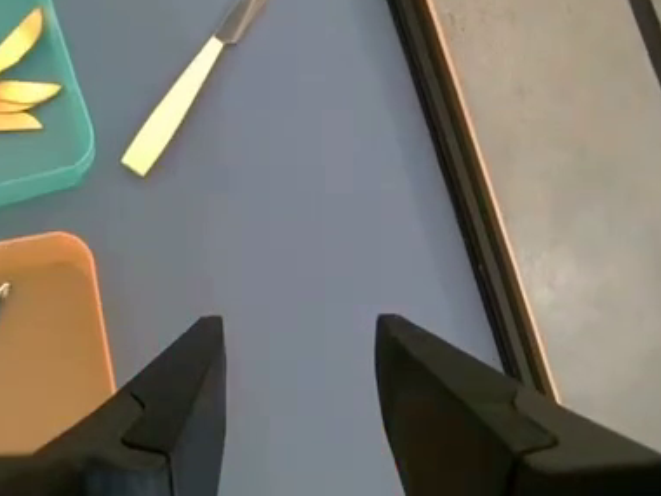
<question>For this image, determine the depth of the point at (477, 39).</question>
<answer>Somewhere near 148.8cm.</answer>
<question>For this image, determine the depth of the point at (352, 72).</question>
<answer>Somewhere near 43.4cm.</answer>
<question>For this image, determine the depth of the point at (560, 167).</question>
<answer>Somewhere near 152.0cm.</answer>
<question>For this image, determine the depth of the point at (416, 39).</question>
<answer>Somewhere near 43.5cm.</answer>
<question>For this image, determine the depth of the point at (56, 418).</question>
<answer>Somewhere near 33.3cm.</answer>
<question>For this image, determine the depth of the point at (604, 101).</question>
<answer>Somewhere near 159.4cm.</answer>
